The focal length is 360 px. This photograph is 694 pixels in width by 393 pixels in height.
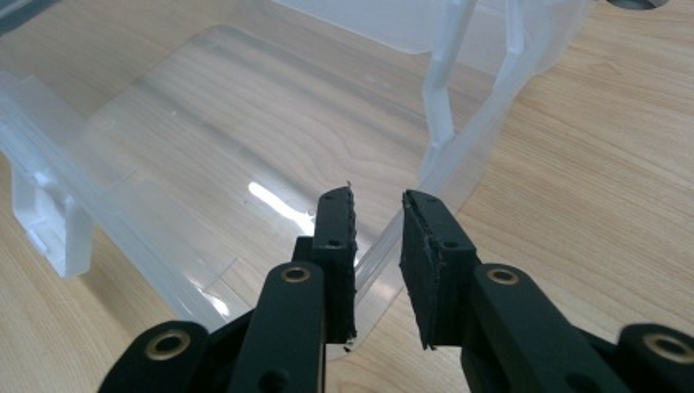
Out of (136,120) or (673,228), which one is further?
(136,120)

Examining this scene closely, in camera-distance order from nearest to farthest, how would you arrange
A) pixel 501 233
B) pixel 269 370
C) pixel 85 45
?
pixel 269 370, pixel 501 233, pixel 85 45

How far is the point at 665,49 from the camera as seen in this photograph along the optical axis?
0.261 m

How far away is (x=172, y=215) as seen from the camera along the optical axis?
24.8 centimetres

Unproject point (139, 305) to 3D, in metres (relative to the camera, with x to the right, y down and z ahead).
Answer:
(-0.127, 0.067, 0.217)

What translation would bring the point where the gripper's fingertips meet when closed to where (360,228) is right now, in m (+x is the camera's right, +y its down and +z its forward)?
(0.000, 0.014, 0.110)

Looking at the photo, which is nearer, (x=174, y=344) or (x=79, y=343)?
(x=174, y=344)

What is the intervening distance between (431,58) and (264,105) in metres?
0.138

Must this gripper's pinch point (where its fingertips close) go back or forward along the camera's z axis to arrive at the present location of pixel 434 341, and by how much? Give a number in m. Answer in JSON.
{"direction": "back", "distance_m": 0.034}

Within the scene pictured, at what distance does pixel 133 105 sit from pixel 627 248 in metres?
0.380

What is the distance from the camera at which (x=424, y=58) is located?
29.1 cm

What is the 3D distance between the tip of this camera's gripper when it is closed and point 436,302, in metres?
0.041

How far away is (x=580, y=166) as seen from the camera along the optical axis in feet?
0.733

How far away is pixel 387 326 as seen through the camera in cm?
19.1

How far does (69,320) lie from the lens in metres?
0.219

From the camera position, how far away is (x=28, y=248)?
0.823 feet

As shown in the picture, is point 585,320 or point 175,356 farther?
point 585,320

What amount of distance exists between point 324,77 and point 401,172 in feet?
0.377

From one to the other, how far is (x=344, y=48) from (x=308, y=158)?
0.392ft

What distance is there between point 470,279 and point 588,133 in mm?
219

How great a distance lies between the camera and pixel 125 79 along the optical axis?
0.336 metres

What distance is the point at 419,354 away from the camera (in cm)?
18.2

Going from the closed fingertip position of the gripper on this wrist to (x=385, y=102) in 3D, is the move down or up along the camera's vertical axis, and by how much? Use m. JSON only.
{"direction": "up", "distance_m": 0.078}

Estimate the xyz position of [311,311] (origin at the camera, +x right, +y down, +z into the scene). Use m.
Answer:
(-0.006, 0.020, 0.060)

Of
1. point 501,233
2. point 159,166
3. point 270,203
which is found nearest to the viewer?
point 501,233

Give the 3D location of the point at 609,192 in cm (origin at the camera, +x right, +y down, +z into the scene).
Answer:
(15.8, -0.2, 21.1)

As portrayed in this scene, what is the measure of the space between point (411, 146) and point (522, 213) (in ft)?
0.273
